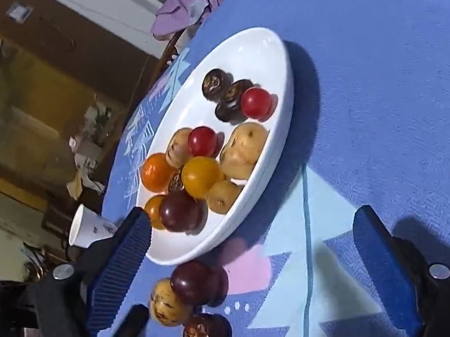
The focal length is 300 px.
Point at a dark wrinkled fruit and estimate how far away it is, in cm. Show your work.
Position in the image: (217, 80)
Opposite edges: (206, 98), (223, 71)
Apparent size = sqrt((223 - 206)^2 + (98 - 71)^2) = 32 px
Real size: about 3.7 cm
Distance from the camera = focal length * real size / apparent size = 300 * 3.7 / 32 = 34.7 cm
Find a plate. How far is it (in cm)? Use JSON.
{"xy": [255, 53], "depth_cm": 31.0}
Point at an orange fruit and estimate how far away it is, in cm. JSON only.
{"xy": [157, 172], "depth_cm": 32.3}
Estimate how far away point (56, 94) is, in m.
1.24
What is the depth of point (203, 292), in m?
0.20
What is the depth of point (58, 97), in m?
1.26
